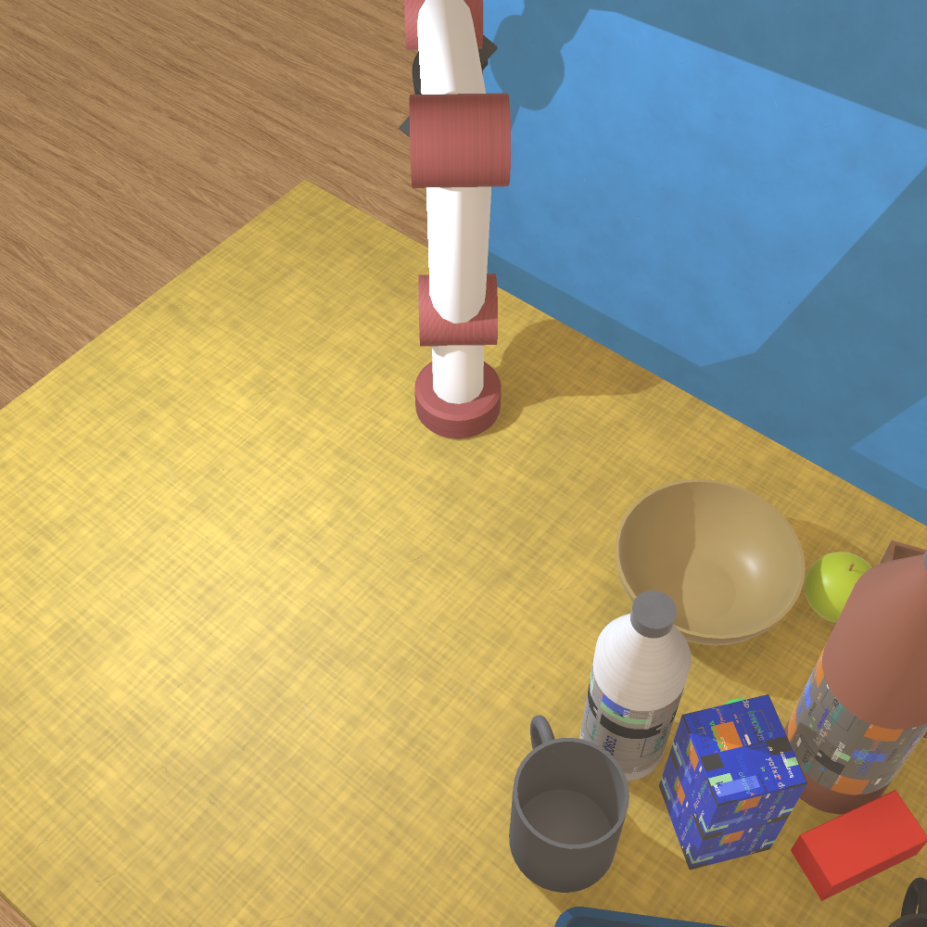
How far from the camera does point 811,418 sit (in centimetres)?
149.3

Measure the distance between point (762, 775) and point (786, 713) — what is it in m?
0.181

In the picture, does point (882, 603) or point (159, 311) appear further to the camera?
point (159, 311)

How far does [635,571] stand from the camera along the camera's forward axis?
1079 mm

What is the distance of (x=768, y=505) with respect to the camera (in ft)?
3.519

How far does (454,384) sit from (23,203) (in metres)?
1.473

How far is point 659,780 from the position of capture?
0.983m

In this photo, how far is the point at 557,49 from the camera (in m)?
1.372

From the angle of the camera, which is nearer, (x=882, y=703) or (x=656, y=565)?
(x=882, y=703)

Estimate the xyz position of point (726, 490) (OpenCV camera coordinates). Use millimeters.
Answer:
(232, 24, 1090)

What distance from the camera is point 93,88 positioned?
2.517 meters

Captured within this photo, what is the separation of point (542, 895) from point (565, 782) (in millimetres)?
86

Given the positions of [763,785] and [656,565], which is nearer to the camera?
[763,785]

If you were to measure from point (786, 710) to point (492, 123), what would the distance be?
0.532m

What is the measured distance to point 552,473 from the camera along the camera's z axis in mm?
1167

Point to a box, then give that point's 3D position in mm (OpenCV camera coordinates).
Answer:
(858, 844), at (294, 284, 916)

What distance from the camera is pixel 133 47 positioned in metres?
2.601

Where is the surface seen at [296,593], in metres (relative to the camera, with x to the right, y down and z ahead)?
(-0.148, 0.115, 1.086)
